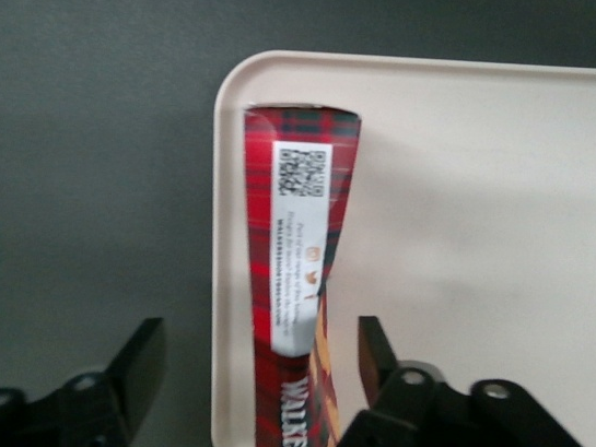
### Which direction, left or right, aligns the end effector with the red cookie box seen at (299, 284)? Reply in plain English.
Relative to the end effector, the red cookie box seen at (299, 284) falls on the right.

